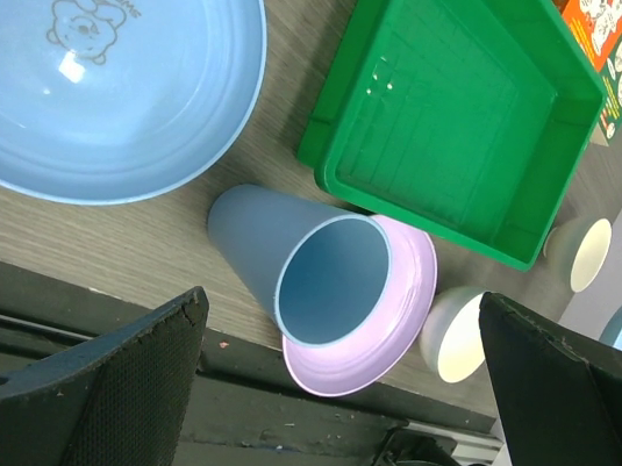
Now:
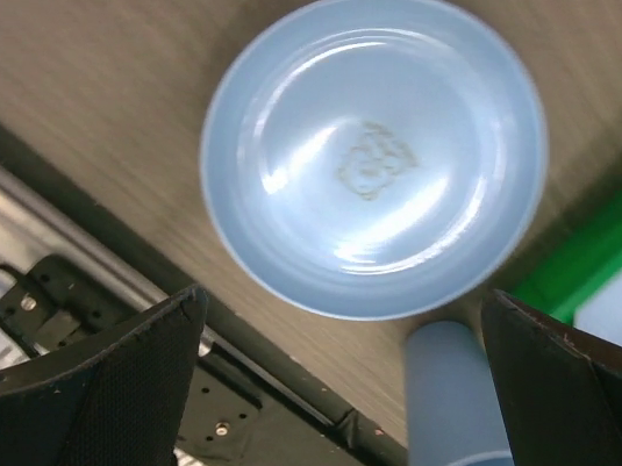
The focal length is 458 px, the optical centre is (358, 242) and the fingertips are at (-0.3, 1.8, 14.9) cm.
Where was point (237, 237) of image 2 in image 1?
out of view
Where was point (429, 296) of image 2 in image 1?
[200, 161]
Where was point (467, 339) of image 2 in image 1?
[263, 189]
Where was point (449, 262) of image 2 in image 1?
[208, 123]
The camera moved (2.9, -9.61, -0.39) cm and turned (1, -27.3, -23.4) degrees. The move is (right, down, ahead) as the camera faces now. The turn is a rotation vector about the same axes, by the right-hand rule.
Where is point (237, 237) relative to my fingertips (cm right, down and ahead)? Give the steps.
Same point in image 1: out of view, so can't triangulate
Depth by eye ≈ 29.2 cm
Right of the camera = (x - centre x) · depth / focal length = (237 - 358) · 29.2 / 458 = -7.7 cm
Down from the camera = (y - centre y) · depth / focal length = (237 - 242) · 29.2 / 458 = -0.3 cm
Offset = (right, down, depth) - fingertips = (-7.7, -0.3, 29.2) - (-0.3, 1.8, 14.9) = (-7.4, -2.1, 14.3) cm
Between the fingers? no
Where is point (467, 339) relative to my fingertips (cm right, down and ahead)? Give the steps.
Same point in image 1: (263, 189)
Lens distortion: small
Without the rotation = (263, 189) rotated by (-1, 27.3, 23.4) degrees = (508, 207)
Shift in y = 207 - 339 = -132 px
Pixels from centre = 207 - 242 = -35 px
Depth = (focal length · move down - pixels from centre · move ahead) / shift = (458 · (-9.61) - (-35) · (-0.39)) / (-132) = (-4401.38 - 13.65) / (-132) = -4415.03 / (-132) = 33.4 cm
Right of the camera = (x - centre x) · depth / focal length = (467 - 358) · 33.4 / 458 = 7.9 cm
Down from the camera = (y - centre y) · depth / focal length = (339 - 242) · 33.4 / 458 = 7.1 cm
Offset = (right, down, depth) - fingertips = (7.9, 7.1, 33.4) - (-0.3, 1.8, 14.9) = (8.2, 5.3, 18.5) cm
Between the fingers? no
